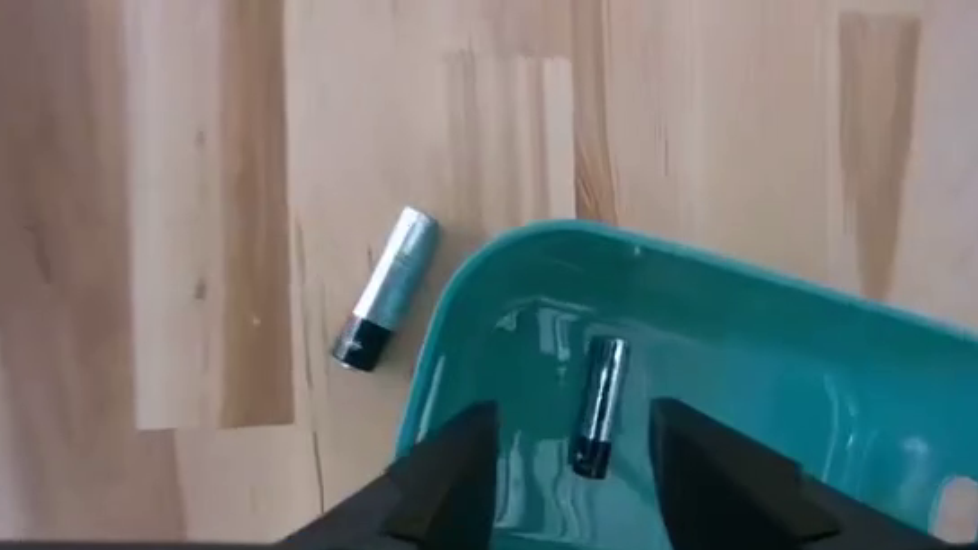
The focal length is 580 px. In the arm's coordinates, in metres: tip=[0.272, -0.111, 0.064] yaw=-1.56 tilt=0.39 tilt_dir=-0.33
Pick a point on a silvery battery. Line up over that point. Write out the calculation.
Silvery battery: pixel (385, 313)
Spot straight below the gripper: (531, 391)
Offset right in the picture ≈ -0.044 m
Offset up in the picture ≈ 0.023 m
Picture right, in the arm's axes = (cos(yaw), sin(yaw)) = (cos(-1.56), sin(-1.56)) = (0.011, -1.000)
Picture up, in the arm's axes = (-sin(yaw), cos(yaw)) = (1.000, 0.011)
Move = offset right × picture right + offset up × picture up = -0.044 × (0.011, -1.000) + 0.023 × (1.000, 0.011) = (0.023, 0.044) m
New position = tip + move = (0.272, -0.111) + (0.023, 0.044) = (0.295, -0.067) m
Length of the move = √(0.023² + 0.044²) = 0.050 m
Lined up to begin with (within 0.02 m)? 0.050 ≥ 0.02, so no
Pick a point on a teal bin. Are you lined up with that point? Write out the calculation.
Teal bin: pixel (813, 410)
Spot straight below the gripper: (531, 391)
Offset right in the picture ≈ 0.096 m
Offset up in the picture ≈ -0.008 m
Picture right, in the arm's axes = (cos(yaw), sin(yaw)) = (cos(-1.56), sin(-1.56)) = (0.011, -1.000)
Picture up, in the arm's axes = (-sin(yaw), cos(yaw)) = (1.000, 0.011)
Move = offset right × picture right + offset up × picture up = 0.096 × (0.011, -1.000) + (-0.008) × (1.000, 0.011) = (-0.007, -0.096) m
New position = tip + move = (0.272, -0.111) + (-0.007, -0.096) = (0.265, -0.207) m
Length of the move = √((-0.007)² + (-0.096)²) = 0.096 m
Lined up (within 0.02 m)? 0.096 ≥ 0.02, so no
